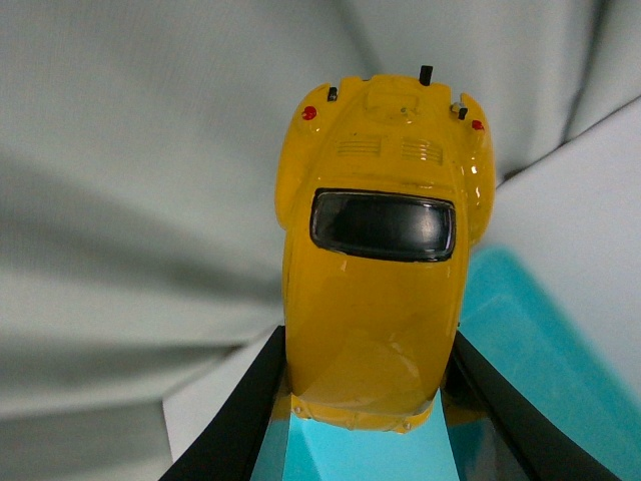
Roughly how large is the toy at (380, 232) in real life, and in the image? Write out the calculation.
Real span ≈ 7.7 cm
Endpoints: (366, 428), (393, 76)
Apparent span = √((393 - 366)² + (428 - 76)²) = 353 px
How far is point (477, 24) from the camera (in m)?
0.159
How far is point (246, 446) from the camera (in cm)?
6.3
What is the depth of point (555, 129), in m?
0.300
